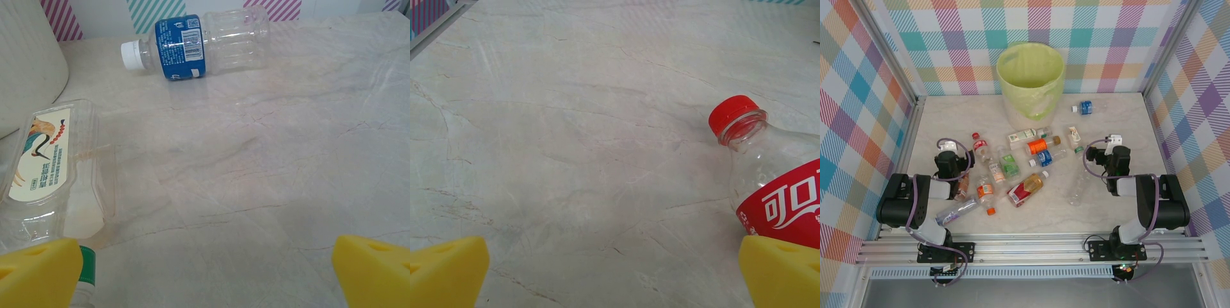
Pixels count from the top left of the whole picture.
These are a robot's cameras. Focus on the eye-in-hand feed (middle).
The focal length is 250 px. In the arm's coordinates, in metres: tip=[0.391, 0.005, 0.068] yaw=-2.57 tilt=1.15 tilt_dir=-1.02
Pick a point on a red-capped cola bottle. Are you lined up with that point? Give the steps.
Red-capped cola bottle: at (775, 185)
Where the gripper would land if lowered vertically: (608, 282)
Error right in the picture ≈ 0.073 m
Error up in the picture ≈ 0.029 m
Picture right, in the arm's axes = (cos(yaw), sin(yaw)) = (cos(-2.57), sin(-2.57)) = (-0.841, -0.541)
Picture up, in the arm's axes = (-sin(yaw), cos(yaw)) = (0.541, -0.841)
Move = error right × picture right + error up × picture up = 0.073 × (-0.841, -0.541) + 0.029 × (0.541, -0.841) = (-0.046, -0.064) m
New position = tip + move = (0.391, 0.005) + (-0.046, -0.064) = (0.345, -0.059) m
Distance to move = √((-0.046)² + (-0.064)²) = 0.079 m
Lined up (within 0.02 m)? 0.079 ≥ 0.02, so no
